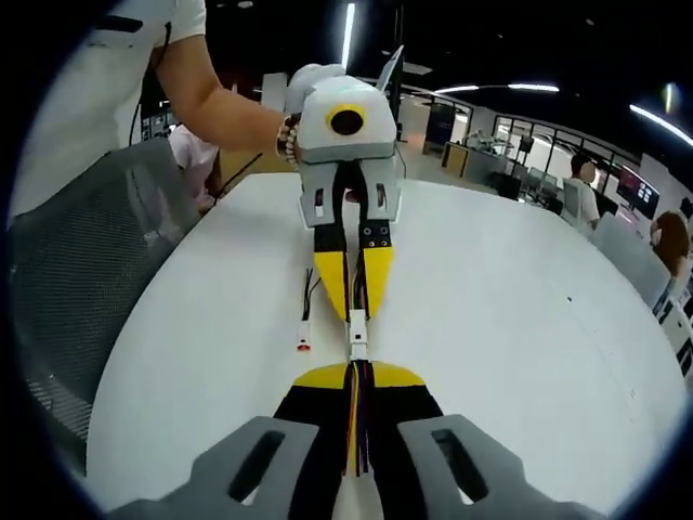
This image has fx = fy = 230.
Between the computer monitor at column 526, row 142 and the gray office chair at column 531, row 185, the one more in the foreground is the computer monitor.
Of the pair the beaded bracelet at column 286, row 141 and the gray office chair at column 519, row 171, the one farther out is the gray office chair.
